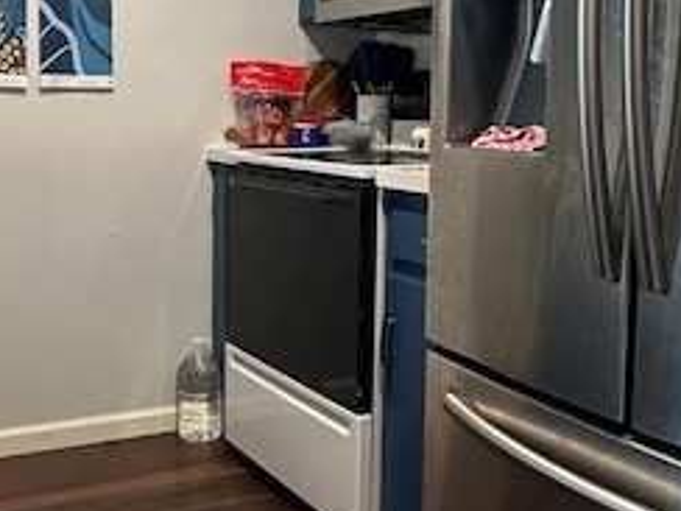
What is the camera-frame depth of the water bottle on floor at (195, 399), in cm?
307.4
